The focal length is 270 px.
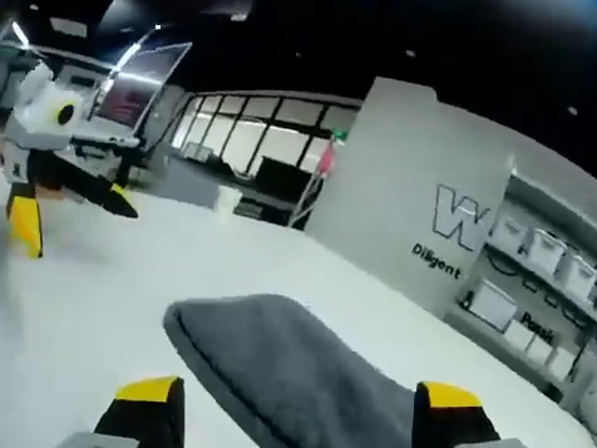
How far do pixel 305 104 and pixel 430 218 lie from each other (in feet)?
9.702

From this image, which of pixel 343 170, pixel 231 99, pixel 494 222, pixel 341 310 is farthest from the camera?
pixel 231 99

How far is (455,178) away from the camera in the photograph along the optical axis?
2286mm

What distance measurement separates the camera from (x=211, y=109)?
579.6 cm

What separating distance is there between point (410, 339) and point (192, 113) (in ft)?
23.655

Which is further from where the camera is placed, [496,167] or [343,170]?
[343,170]

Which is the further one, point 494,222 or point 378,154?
point 378,154

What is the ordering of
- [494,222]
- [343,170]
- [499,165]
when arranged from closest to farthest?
[494,222] → [499,165] → [343,170]

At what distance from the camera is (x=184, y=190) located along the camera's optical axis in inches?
96.56

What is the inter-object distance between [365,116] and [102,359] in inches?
121.90

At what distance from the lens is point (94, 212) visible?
364 millimetres

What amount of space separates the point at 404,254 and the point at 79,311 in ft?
8.623

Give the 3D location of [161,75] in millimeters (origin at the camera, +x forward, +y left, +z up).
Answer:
(451, 285, 331)

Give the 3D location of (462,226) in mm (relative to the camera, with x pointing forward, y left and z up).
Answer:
(2189, -1555, 28)

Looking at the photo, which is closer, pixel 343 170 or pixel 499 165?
pixel 499 165

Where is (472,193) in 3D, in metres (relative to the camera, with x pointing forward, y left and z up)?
(2.176, -1.678, 0.351)

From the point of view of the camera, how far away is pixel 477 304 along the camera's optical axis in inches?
65.52

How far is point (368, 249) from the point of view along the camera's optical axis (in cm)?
266.3

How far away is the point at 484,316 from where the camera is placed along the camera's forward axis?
160.9 cm

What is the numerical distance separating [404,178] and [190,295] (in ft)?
8.630

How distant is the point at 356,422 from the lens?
169 millimetres

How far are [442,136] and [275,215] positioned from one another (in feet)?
6.731

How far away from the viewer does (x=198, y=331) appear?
0.210 meters
